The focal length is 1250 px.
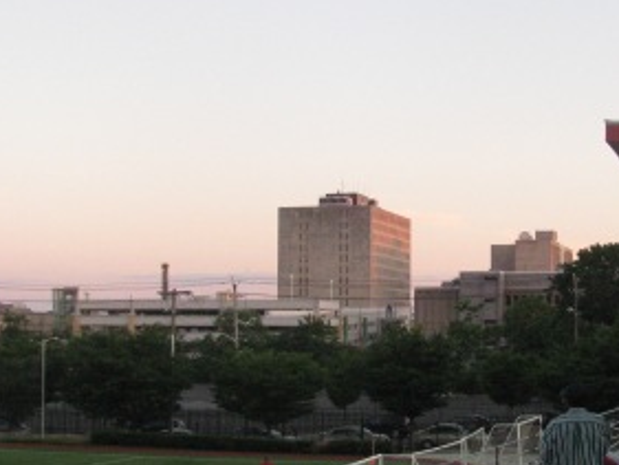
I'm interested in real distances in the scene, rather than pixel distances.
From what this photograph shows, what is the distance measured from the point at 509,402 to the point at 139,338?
21441 mm

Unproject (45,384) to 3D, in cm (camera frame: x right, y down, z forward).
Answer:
(-1589, 919, 7629)

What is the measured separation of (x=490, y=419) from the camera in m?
68.0

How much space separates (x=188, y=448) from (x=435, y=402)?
503 inches

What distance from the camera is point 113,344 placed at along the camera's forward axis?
230 feet

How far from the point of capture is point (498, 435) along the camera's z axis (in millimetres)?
27375

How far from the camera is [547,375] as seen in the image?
64.1m

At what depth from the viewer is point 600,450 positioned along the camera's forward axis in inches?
357

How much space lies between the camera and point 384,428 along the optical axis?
65.8 m

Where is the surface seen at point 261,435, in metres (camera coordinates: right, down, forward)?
(-2.57, 10.78, 66.38)

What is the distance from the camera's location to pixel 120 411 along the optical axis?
227 ft

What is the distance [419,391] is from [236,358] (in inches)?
420

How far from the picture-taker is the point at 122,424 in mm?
70664

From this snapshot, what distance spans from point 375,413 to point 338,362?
585 cm

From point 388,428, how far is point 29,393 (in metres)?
23.8

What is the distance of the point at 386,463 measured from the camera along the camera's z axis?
49.0 m

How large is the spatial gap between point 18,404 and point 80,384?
362 inches

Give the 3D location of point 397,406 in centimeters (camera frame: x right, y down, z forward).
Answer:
(452, 893, 6372)
